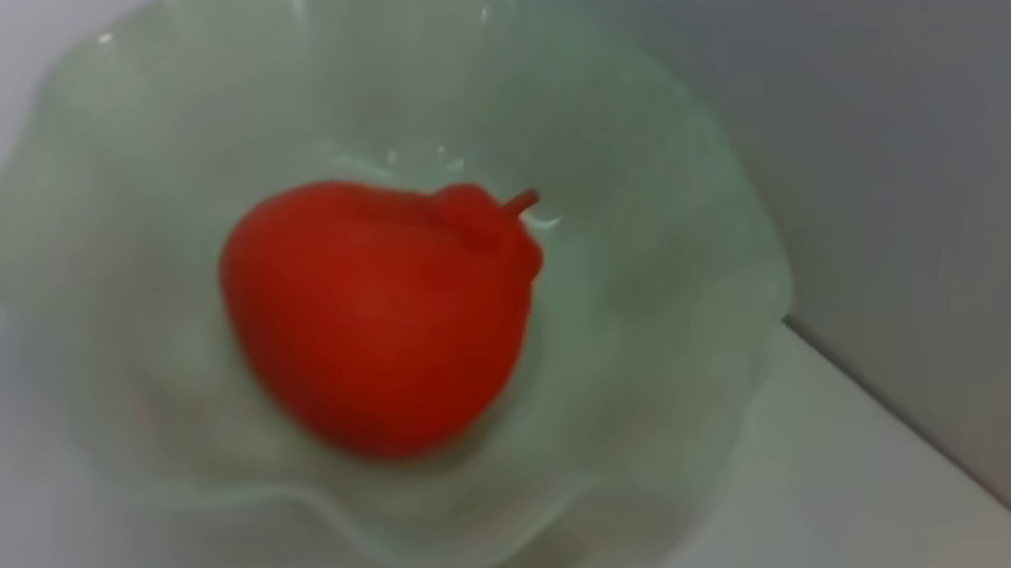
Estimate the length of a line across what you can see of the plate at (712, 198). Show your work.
True size ~ 21.3 cm
Edge pixels: (16, 145), (762, 371)
Size in the image = sqrt((762 - 16)**2 + (371 - 145)**2) = 779 px
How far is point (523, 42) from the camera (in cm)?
42.3
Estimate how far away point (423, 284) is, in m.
0.329
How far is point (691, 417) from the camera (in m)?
0.352
